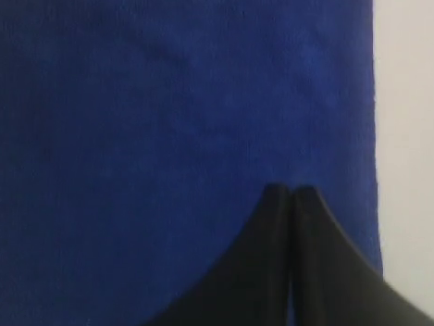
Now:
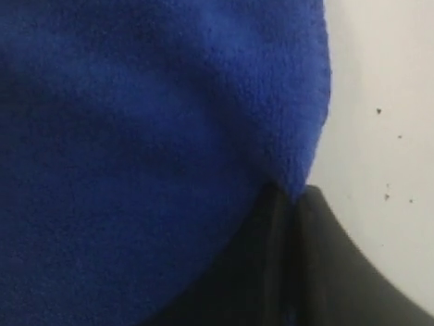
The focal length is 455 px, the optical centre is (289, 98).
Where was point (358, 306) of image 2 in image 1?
on the gripper
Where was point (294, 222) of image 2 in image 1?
on the gripper
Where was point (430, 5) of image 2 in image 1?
out of view
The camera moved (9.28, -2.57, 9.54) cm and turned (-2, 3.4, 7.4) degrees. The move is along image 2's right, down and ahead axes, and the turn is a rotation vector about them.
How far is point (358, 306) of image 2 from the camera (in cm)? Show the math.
Match in image 1: it moves with the camera, so can't triangulate
Estimated depth ~ 6.7 cm
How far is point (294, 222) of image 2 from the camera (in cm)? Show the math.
Match in image 1: it moves with the camera, so can't triangulate
Estimated depth ~ 10.0 cm
